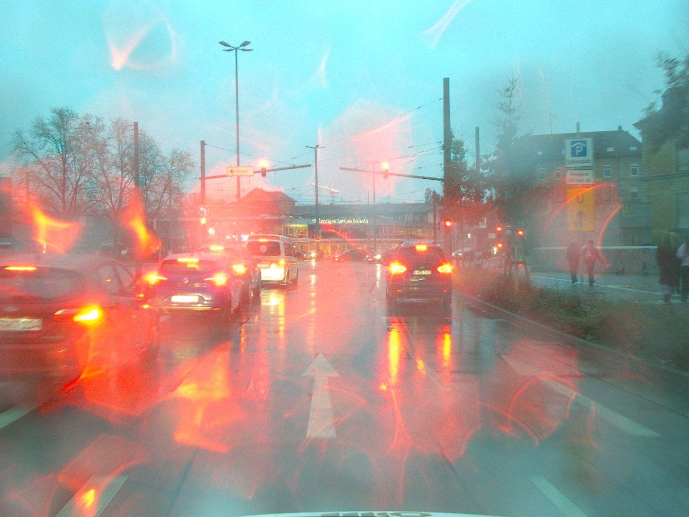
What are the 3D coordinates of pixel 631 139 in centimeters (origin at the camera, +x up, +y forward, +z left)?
(230, 1408, -580)

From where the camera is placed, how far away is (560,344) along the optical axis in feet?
47.4

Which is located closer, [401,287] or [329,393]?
[329,393]

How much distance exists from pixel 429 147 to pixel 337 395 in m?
8.42

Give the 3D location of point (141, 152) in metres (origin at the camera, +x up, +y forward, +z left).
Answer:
(5.49, 37.67, 11.05)

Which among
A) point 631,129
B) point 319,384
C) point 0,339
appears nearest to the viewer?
point 0,339

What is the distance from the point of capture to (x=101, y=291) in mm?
7167

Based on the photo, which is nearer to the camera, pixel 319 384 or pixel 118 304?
pixel 118 304

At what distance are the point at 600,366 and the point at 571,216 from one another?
2.97 meters

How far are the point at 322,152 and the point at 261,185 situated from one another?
3896 mm

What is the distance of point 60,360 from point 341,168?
33.3m

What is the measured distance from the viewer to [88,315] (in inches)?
269

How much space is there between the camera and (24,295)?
667cm

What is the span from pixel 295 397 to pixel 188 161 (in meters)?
32.7

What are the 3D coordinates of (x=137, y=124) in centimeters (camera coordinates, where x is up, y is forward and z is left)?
(600, 3266, 976)

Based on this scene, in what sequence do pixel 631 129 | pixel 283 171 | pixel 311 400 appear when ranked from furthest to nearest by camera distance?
1. pixel 283 171
2. pixel 631 129
3. pixel 311 400

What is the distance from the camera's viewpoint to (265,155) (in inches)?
1535

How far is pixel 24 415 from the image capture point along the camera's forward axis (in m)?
6.56

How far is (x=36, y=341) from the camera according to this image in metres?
6.64

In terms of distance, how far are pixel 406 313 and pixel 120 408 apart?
43.6 feet

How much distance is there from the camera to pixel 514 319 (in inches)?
578

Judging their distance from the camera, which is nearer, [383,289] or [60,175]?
[60,175]

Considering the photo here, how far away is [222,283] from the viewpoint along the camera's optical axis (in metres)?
14.3
